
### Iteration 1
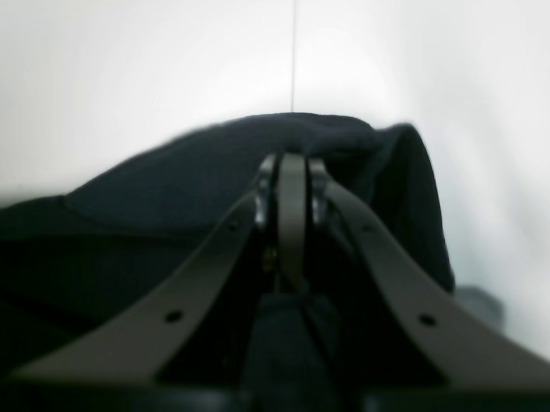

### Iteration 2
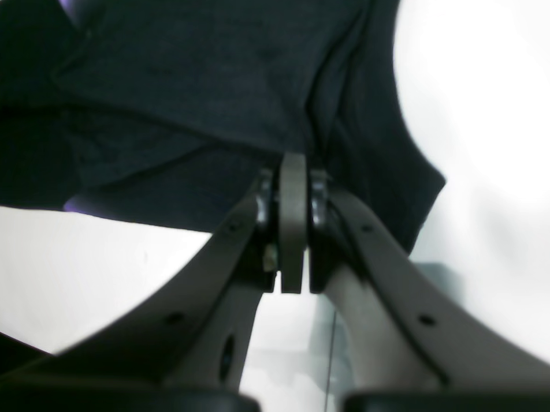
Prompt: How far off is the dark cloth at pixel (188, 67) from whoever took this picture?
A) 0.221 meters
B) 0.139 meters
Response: A

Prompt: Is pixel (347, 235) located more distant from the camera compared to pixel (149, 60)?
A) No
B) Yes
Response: A

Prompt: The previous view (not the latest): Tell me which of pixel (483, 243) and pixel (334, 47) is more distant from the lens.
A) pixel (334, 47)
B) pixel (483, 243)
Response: A

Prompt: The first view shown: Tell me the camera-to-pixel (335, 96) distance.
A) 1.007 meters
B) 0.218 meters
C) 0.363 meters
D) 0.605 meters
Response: B

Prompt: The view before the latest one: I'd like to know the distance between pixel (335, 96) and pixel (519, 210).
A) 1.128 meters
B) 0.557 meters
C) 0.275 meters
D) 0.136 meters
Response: D

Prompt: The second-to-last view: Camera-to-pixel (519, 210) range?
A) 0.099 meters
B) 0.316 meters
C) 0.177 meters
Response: C

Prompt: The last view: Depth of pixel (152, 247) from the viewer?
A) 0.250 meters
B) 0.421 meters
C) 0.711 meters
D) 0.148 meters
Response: A

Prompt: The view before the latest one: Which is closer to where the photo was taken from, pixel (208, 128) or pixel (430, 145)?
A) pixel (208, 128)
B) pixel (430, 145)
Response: B

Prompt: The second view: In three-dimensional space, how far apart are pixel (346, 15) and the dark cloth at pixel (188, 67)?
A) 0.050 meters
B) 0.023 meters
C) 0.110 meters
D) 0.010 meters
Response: C

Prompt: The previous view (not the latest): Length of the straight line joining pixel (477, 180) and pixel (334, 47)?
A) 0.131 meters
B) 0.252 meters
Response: A

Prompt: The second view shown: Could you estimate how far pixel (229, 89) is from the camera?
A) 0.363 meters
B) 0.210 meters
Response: B

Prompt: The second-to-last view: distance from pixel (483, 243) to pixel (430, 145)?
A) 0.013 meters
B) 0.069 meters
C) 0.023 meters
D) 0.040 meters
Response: B

